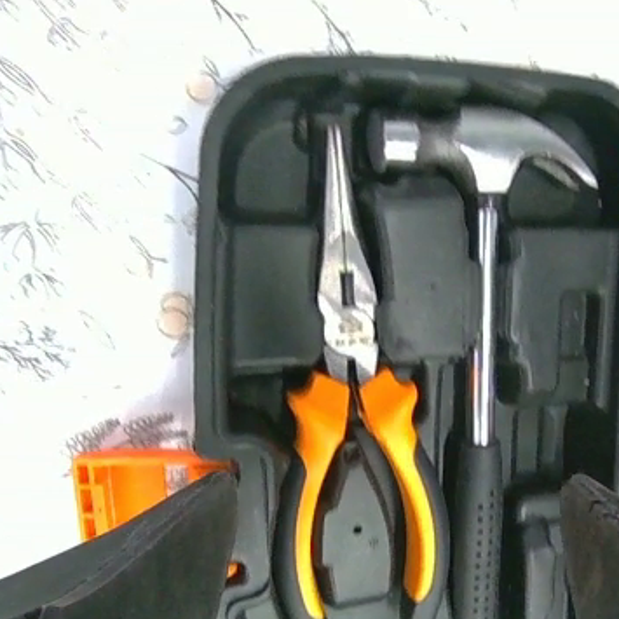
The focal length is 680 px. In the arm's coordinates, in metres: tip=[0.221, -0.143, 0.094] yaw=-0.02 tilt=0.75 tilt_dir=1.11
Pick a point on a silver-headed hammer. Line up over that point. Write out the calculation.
Silver-headed hammer: at (482, 150)
Spot straight below the gripper: (324, 427)
Offset right in the image ≈ 0.051 m
Offset up in the image ≈ 0.082 m
Image right, in the arm's axes = (cos(yaw), sin(yaw)) = (cos(-0.02), sin(-0.02)) = (1.000, -0.020)
Image up, in the arm's axes = (-sin(yaw), cos(yaw)) = (0.020, 1.000)
Move = offset right × image right + offset up × image up = 0.051 × (1.000, -0.020) + 0.082 × (0.020, 1.000) = (0.053, 0.081) m
New position = tip + move = (0.221, -0.143) + (0.053, 0.081) = (0.274, -0.062) m
Length of the move = √(0.053² + 0.081²) = 0.097 m
Lined up already (within 0.02 m)? 0.097 ≥ 0.02, so no
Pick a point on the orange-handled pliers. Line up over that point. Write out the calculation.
Orange-handled pliers: at (396, 426)
Spot straight below the gripper: (324, 427)
Offset right in the image ≈ 0.023 m
Offset up in the image ≈ -0.002 m
Image right, in the arm's axes = (cos(yaw), sin(yaw)) = (cos(-0.02), sin(-0.02)) = (1.000, -0.020)
Image up, in the arm's axes = (-sin(yaw), cos(yaw)) = (0.020, 1.000)
Move = offset right × image right + offset up × image up = 0.023 × (1.000, -0.020) + (-0.002) × (0.020, 1.000) = (0.023, -0.002) m
New position = tip + move = (0.221, -0.143) + (0.023, -0.002) = (0.244, -0.145) m
Length of the move = √(0.023² + (-0.002)²) = 0.023 m
Lined up already (within 0.02 m)? 0.023 ≥ 0.02, so no
